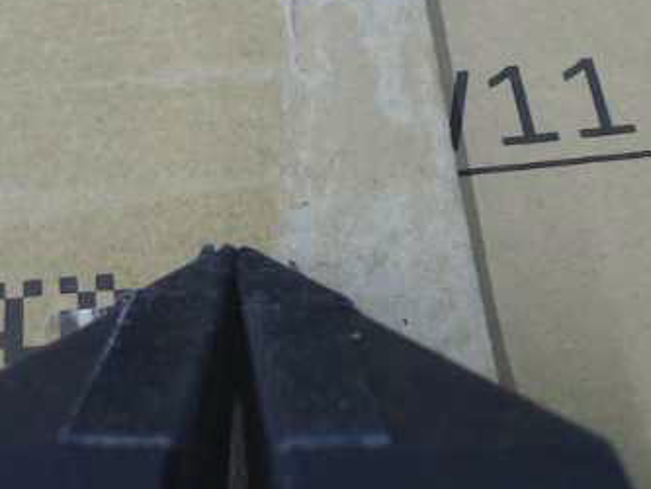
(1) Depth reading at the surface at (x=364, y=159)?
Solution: 181 mm
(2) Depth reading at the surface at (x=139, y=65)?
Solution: 188 mm
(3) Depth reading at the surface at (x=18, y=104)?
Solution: 185 mm
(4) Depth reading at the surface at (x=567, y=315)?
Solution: 182 mm
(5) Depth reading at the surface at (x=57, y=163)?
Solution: 181 mm
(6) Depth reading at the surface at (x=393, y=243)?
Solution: 175 mm
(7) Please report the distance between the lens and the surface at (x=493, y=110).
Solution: 196 mm
